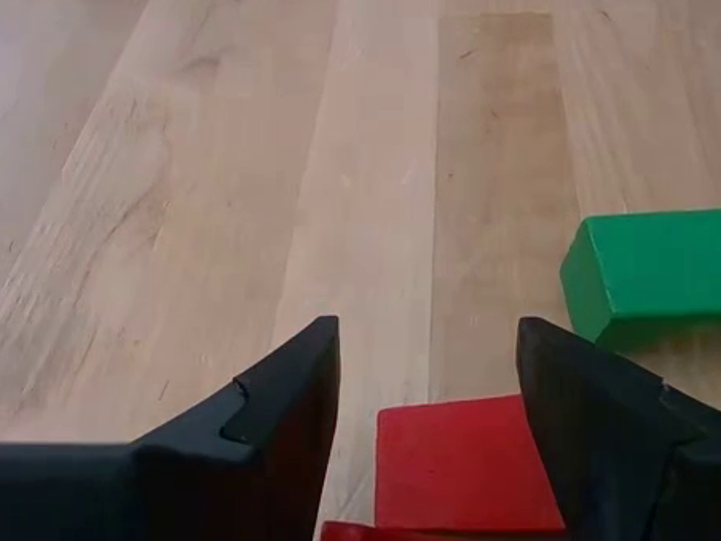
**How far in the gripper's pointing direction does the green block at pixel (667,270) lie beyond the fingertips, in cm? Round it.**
Looks like 2 cm.

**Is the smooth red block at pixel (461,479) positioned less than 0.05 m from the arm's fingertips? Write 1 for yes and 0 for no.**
1

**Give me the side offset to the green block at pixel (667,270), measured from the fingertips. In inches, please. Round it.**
2 in to the right, roughly.

